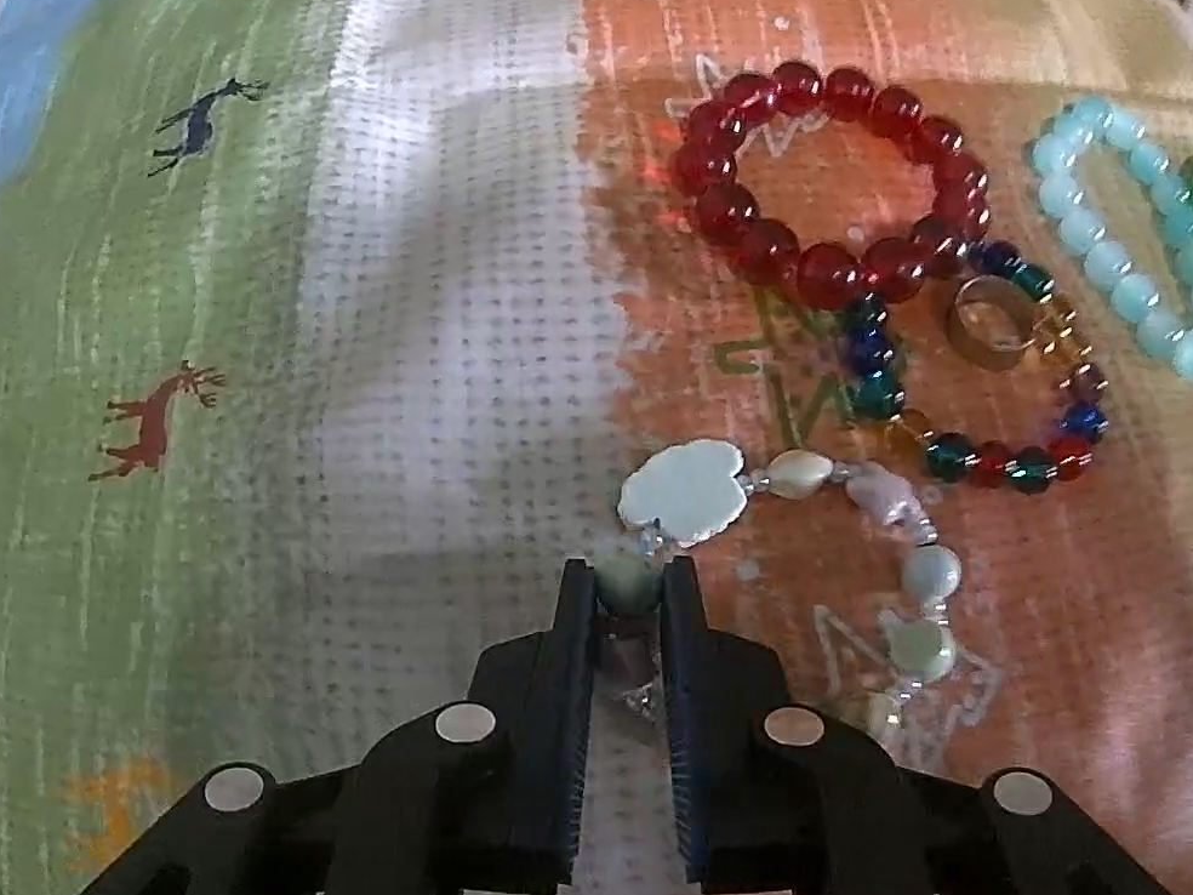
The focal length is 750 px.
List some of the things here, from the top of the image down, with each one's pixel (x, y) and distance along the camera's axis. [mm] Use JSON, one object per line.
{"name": "red bead bracelet", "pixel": [821, 277], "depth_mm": 145}
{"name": "gold ring", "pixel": [1009, 300], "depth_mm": 151}
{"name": "multicolored bead bracelet", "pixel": [1032, 302], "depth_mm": 150}
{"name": "multicolored bead bracelet", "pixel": [685, 495], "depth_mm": 128}

